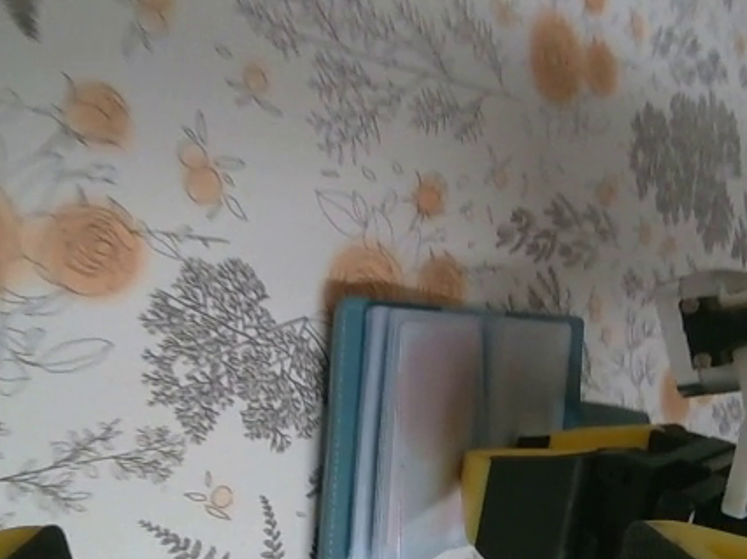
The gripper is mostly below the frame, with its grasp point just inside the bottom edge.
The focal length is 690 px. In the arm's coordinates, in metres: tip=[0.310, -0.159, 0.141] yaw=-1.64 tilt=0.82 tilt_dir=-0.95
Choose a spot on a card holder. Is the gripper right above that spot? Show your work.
Card holder: at (448, 447)
Going straight down, the gripper lands at: (57, 443)
Error right in the image ≈ 0.150 m
Error up in the image ≈ -0.018 m
Image right, in the arm's axes = (cos(yaw), sin(yaw)) = (cos(-1.64), sin(-1.64)) = (-0.069, -0.998)
Image up, in the arm's axes = (-sin(yaw), cos(yaw)) = (0.998, -0.069)
Move = error right · image right + error up · image up = 0.150 · (-0.069, -0.998) + (-0.018) · (0.998, -0.069) = (-0.028, -0.148) m
Goal = tip + move = (0.310, -0.159) + (-0.028, -0.148) = (0.282, -0.307) m
Length of the move = √((-0.028)² + (-0.148)²) = 0.151 m
Lined up (within 0.02 m)? 0.151 ≥ 0.02, so no
